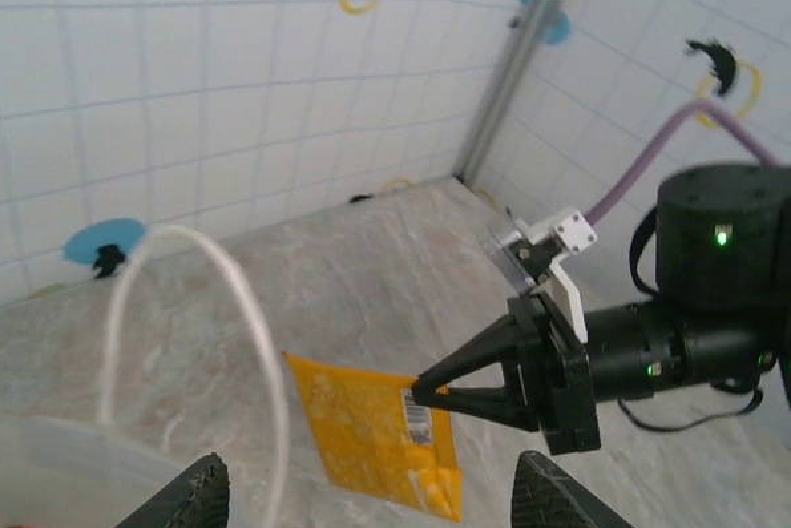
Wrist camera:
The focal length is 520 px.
1. Checking alignment with the snack packet at (x=384, y=446): does the arm go left or right?
right
2. How far away does the snack packet at (x=384, y=446) sit from the point where this was shot in inches?
14.2
